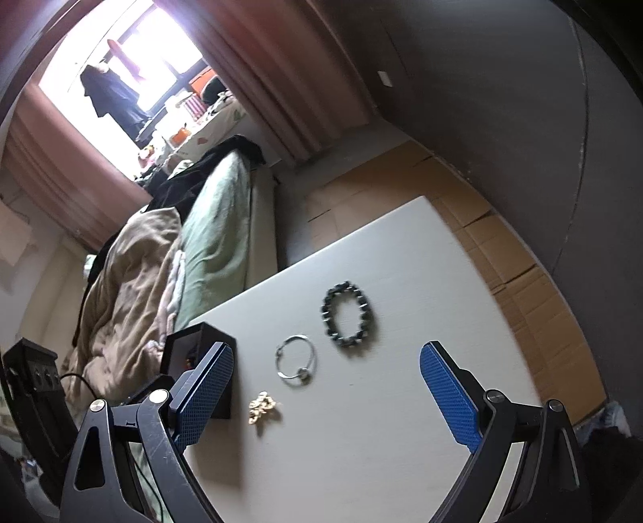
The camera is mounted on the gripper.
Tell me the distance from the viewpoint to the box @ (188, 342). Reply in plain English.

That's 32.5 cm.

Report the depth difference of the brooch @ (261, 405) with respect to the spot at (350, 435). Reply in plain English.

5.8 cm, approximately.

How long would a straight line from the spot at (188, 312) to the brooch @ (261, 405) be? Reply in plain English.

Close to 31.2 cm.

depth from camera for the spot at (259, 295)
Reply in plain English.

About 34.4 cm.

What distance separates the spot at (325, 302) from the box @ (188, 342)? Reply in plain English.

Around 22.5 cm.

